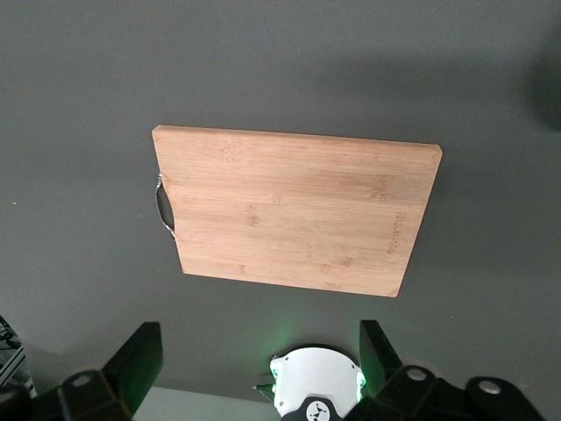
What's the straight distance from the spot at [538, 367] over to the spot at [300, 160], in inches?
21.8 inches.

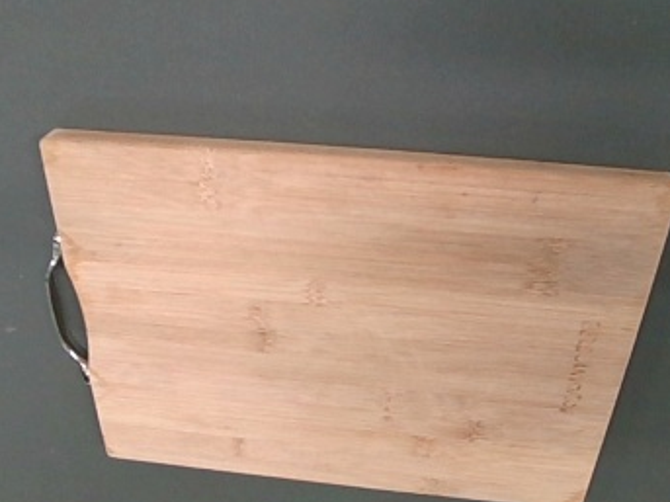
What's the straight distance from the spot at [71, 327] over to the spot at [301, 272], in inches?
6.6 inches.

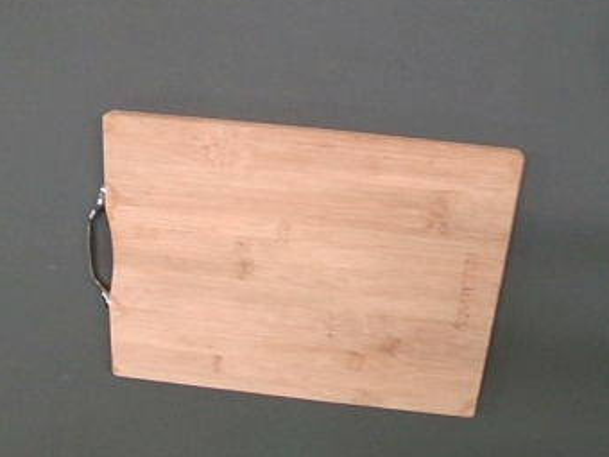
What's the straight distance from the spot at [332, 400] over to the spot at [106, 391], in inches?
8.5 inches.

